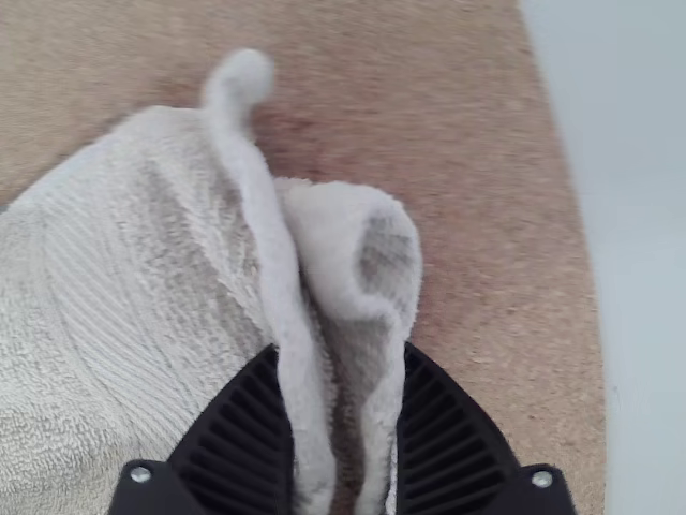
**From the camera, how far is the point at (230, 176)? Use a full sentence.**
The point at (230, 176) has a depth from the camera of 12.6 cm.

**From the camera, how far is the point at (55, 380)? Use a full sentence.**
The point at (55, 380) has a depth from the camera of 12.5 cm.

**From the camera, how far is the towel at pixel (119, 278)? Use a full sentence.**
The towel at pixel (119, 278) has a depth from the camera of 12.7 cm.

**From the camera, how far is the point at (244, 55)? Use a full sentence.**
The point at (244, 55) has a depth from the camera of 12.8 cm.

